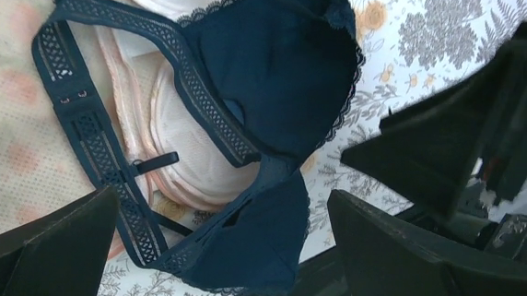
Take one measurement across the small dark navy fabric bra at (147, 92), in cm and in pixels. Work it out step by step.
Physical size ≈ 22.8 cm
Opposite edges: (33, 56), (318, 146)
Apparent size = √((318 - 33)² + (146 - 56)²) = 299 px
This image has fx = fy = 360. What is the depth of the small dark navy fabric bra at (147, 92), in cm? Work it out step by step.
Depth = focal length · physical size / apparent size = 360 · 22.8 / 299 = 27.5 cm
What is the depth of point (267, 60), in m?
0.30
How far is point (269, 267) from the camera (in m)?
0.35
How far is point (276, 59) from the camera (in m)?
0.30
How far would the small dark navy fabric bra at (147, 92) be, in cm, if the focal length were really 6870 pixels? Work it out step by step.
Depth = focal length · physical size / apparent size = 6870 · 22.8 / 299 = 523.9 cm
